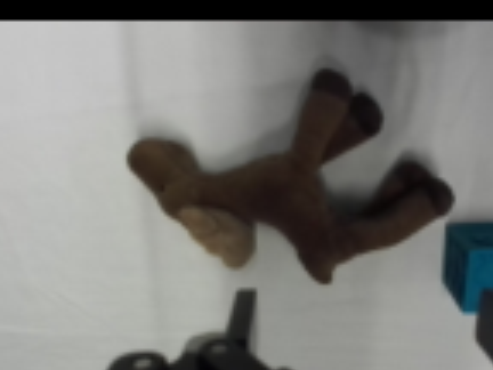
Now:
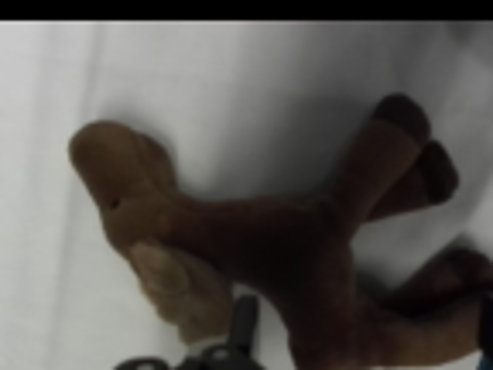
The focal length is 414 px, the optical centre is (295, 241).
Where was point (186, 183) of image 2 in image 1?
[203, 163]
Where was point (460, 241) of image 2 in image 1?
[404, 156]
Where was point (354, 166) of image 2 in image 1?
[304, 126]
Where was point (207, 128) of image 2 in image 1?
[208, 125]
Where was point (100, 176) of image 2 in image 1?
[152, 174]
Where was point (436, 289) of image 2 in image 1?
[387, 195]
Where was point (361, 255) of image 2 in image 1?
[334, 183]
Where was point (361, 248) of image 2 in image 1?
[333, 179]
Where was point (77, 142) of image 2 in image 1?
[130, 157]
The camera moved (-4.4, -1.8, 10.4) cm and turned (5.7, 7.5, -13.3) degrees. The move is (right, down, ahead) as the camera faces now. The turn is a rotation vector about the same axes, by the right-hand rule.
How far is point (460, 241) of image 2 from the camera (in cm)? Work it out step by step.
Match in image 1: (404, 156)
Lens distortion: small
With the camera's turn undone = (404, 156) rotated by (-5.7, -7.5, 13.3) degrees = (358, 220)
Disparity in x = 358 - 460 = -102 px
Pixels from centre = 358 - 295 = 63 px
Depth = (focal length * move right - pixels from centre * move ahead) / disparity = (414 * (-4.4) - 63 * 10.4) / (-102) = (-1821.6 - 655.2) / (-102) = -2476.8 / (-102) = 24.3 cm
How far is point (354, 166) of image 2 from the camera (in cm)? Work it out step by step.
Match in image 1: (304, 126)
Lens distortion: small
With the camera's turn undone = (304, 126) rotated by (-5.7, -7.5, 13.3) degrees = (272, 168)
Disparity in x = 272 - 354 = -82 px
Pixels from centre = 272 - 295 = -23 px
Depth = (focal length * move right - pixels from centre * move ahead) / disparity = (414 * (-4.4) - (-23) * 10.4) / (-82) = (-1821.6 - (-239.2)) / (-82) = -1582.4 / (-82) = 19.3 cm
